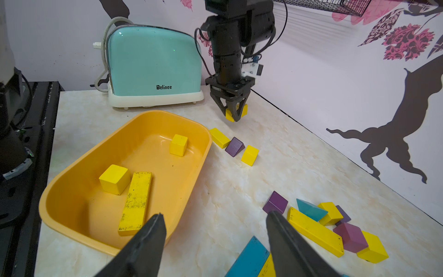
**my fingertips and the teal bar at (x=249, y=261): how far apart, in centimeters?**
About 17.3 cm.

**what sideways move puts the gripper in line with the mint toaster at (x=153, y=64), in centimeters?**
Left 16.5 cm.

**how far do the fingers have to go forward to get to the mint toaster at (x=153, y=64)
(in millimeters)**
About 371 mm.

